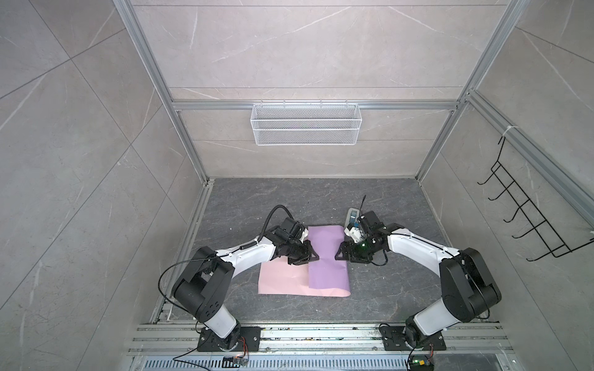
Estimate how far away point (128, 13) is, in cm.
69.2
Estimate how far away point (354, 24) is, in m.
0.731
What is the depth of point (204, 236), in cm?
100.8
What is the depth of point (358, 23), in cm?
73.0
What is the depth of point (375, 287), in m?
0.863
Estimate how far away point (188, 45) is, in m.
0.780
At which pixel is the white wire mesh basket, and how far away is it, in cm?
(270, 128), 95.2 cm
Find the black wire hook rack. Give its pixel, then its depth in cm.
(539, 234), 64.1 cm
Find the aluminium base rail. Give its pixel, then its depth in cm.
(284, 347), 74.3 cm
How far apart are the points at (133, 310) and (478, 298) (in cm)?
98.9
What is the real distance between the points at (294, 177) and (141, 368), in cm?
95.2
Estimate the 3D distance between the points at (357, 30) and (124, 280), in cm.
110.7
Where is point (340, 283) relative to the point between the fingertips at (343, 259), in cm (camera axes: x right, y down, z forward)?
-2.3, 6.7, -7.7
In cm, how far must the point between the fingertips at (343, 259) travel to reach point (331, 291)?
12.6
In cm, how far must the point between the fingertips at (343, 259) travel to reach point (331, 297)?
14.5
